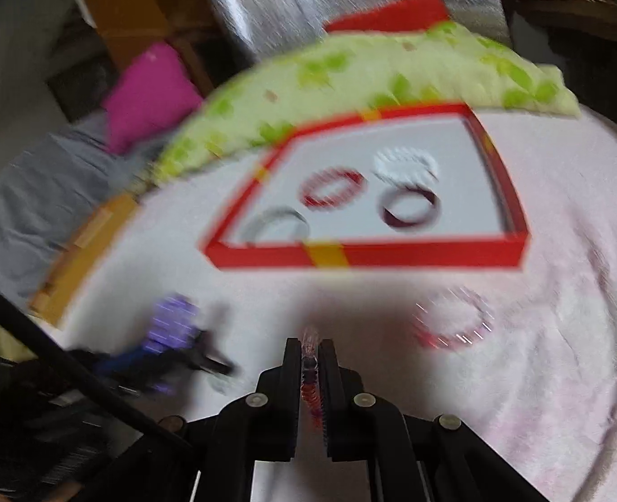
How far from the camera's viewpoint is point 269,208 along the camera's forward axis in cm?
30.2

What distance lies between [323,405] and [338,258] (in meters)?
0.124

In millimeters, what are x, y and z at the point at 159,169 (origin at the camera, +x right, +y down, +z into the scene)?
(-373, -213, 606)

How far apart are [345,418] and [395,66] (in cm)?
45.3

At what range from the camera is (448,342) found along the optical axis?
13.5cm

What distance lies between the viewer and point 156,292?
286mm

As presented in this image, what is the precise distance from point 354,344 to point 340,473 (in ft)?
0.254

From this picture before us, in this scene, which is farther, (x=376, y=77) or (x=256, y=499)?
(x=376, y=77)

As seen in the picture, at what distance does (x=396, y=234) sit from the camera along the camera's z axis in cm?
20.3

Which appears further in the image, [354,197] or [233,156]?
[233,156]

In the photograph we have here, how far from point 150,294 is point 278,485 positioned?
0.839 feet

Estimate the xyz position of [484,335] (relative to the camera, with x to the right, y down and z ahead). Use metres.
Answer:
(0.100, 0.046, 0.128)

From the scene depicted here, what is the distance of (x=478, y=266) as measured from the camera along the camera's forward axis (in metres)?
0.158

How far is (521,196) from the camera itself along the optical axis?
0.630ft

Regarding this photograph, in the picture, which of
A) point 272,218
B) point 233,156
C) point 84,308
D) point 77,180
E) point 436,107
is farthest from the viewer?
point 77,180

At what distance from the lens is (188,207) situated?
429mm

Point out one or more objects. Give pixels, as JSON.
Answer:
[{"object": "clear bracelet", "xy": [311, 378]}, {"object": "pink bracelet", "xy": [454, 321]}]

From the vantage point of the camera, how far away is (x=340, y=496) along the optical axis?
0.099 m
